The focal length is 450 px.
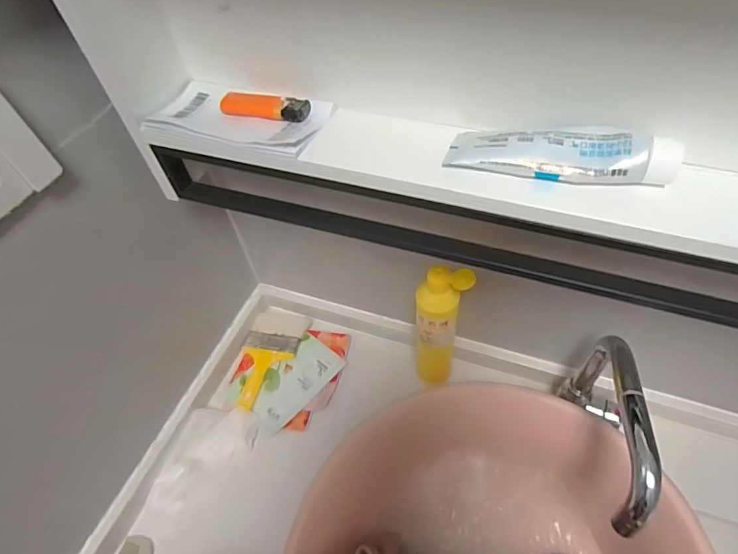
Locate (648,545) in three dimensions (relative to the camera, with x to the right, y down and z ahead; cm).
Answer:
(30.9, 29.7, 46.9)

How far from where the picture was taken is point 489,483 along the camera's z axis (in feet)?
1.991

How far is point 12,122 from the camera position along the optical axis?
365mm

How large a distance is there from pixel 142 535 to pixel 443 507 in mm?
397

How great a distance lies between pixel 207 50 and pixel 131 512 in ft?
1.818

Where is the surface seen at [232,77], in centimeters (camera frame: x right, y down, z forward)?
(-14.1, -20.7, 48.5)

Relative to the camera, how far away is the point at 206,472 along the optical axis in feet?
2.015

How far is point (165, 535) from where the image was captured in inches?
22.69

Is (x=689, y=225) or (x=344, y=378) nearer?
(x=689, y=225)

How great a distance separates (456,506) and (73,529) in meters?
0.471

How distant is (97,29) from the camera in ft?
1.260

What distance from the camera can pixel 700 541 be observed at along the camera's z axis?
1.336 feet

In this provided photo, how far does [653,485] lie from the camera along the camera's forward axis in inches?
13.85

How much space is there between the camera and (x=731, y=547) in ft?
1.788

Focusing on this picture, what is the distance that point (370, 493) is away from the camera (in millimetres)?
573

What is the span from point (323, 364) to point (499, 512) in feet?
1.072

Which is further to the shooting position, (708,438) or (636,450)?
(708,438)

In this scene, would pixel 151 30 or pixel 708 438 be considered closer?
pixel 151 30

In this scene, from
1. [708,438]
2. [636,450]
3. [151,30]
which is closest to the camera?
[636,450]

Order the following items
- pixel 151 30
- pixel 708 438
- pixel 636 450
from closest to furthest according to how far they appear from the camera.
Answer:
pixel 636 450, pixel 151 30, pixel 708 438

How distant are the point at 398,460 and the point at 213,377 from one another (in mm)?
310

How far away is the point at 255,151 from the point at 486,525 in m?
0.552

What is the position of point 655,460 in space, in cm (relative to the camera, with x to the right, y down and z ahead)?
(24.0, 15.4, 35.9)
